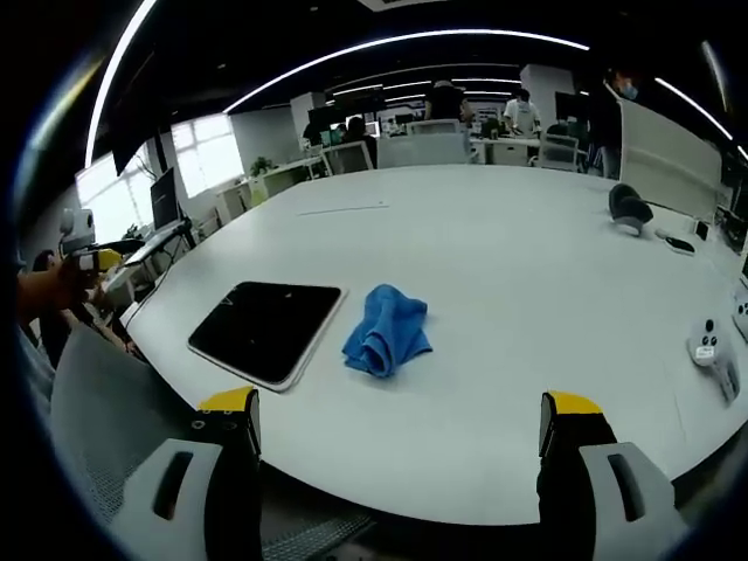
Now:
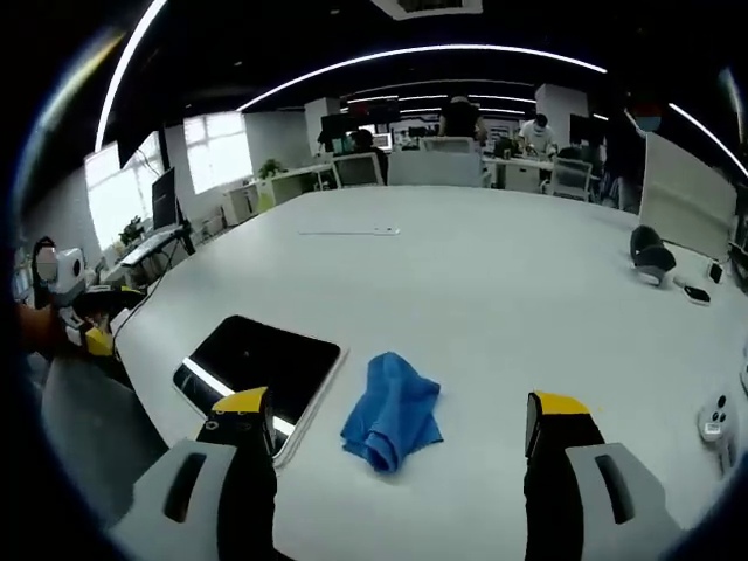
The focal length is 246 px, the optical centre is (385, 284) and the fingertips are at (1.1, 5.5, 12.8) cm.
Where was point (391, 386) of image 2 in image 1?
[384, 304]
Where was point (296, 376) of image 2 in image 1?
[301, 318]
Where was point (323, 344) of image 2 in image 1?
[325, 289]
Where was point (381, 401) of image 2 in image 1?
[376, 318]
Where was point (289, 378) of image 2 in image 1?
[294, 320]
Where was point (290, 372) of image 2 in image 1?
[295, 316]
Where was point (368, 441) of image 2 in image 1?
[366, 342]
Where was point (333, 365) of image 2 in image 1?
[335, 304]
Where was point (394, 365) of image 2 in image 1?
[387, 291]
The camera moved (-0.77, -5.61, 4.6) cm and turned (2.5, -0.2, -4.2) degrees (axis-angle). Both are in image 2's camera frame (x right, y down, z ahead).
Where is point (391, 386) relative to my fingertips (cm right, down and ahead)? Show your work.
Match in image 1: (384, 304)
Lens distortion: too large to triangulate
Depth by eye ≈ 19.7 cm
Right of the camera ≈ 0.5 cm
Down from the camera ≈ 8.7 cm
Offset = (right, down, depth) − fingertips = (0.5, 8.7, 19.7) − (1.1, 5.5, 12.8) = (-0.6, 3.2, 6.9) cm
Would the fingertips close on that exact spot? no
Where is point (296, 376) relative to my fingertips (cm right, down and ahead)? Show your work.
Match in image 1: (301, 318)
Lens distortion: too large to triangulate
Depth by eye ≈ 24.0 cm
Right of the camera ≈ -9.7 cm
Down from the camera ≈ 10.0 cm
Offset = (right, down, depth) − fingertips = (-9.7, 10.0, 24.0) − (1.1, 5.5, 12.8) = (-10.8, 4.5, 11.2) cm
Would the fingertips close on that exact spot? no
